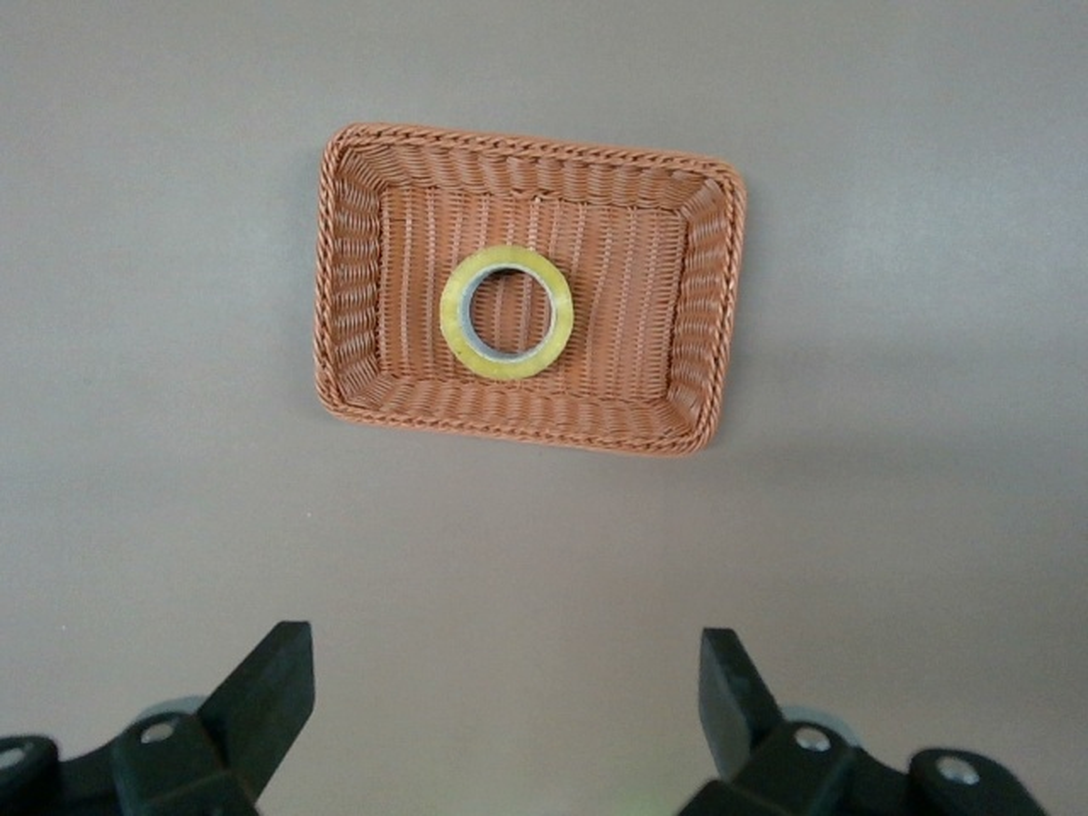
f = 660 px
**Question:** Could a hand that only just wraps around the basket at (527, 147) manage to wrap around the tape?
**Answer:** yes

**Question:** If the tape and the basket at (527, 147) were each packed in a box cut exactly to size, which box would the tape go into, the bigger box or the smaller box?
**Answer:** the smaller box

